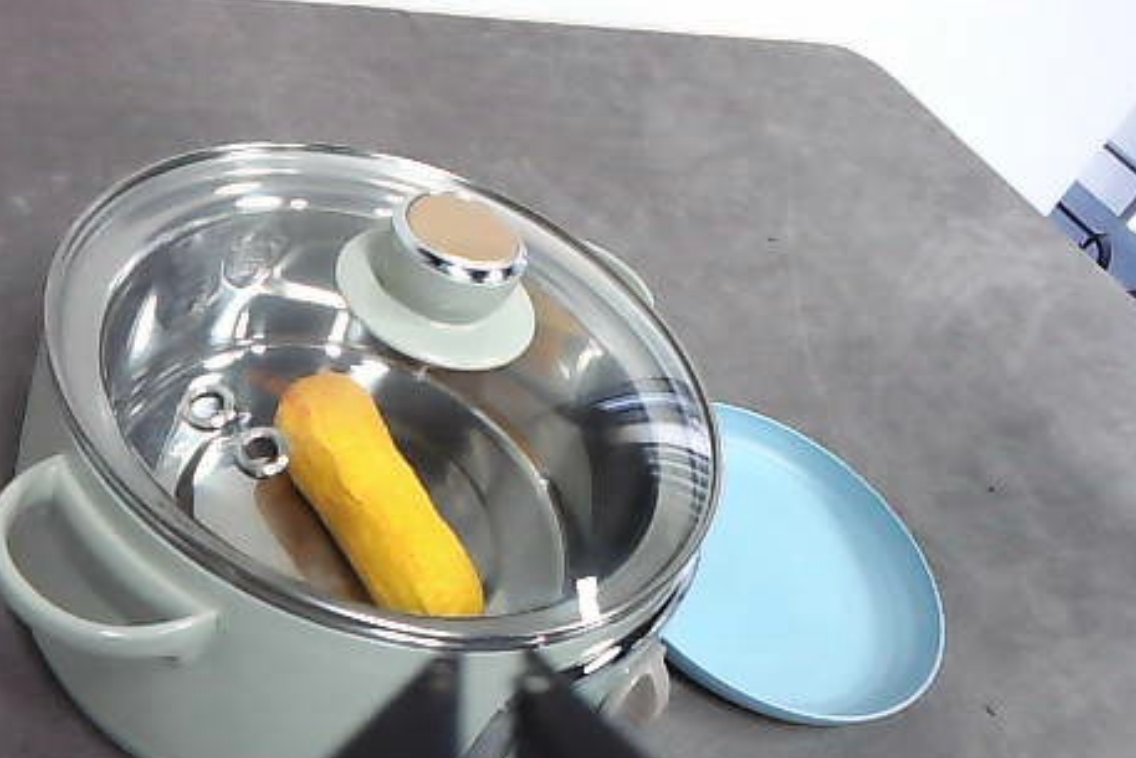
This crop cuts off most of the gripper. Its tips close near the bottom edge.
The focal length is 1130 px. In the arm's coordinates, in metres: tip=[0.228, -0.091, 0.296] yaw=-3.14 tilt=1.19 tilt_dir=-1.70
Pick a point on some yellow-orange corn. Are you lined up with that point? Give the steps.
Yellow-orange corn: at (379, 498)
Where the gripper would land, going straight down: below the picture
Error right in the picture ≈ 0.022 m
Error up in the picture ≈ 0.232 m
Picture right, in the arm's axes = (cos(yaw), sin(yaw)) = (cos(-3.14), sin(-3.14)) = (-1.000, -0.002)
Picture up, in the arm's axes = (-sin(yaw), cos(yaw)) = (0.002, -1.000)
Move = error right × picture right + error up × picture up = 0.022 × (-1.000, -0.002) + 0.232 × (0.002, -1.000) = (-0.022, -0.232) m
Goal = tip + move = (0.228, -0.091) + (-0.022, -0.232) = (0.206, -0.323) m
Length of the move = √((-0.022)² + (-0.232)²) = 0.233 m
Lined up (within 0.02 m)? 0.233 ≥ 0.02, so no
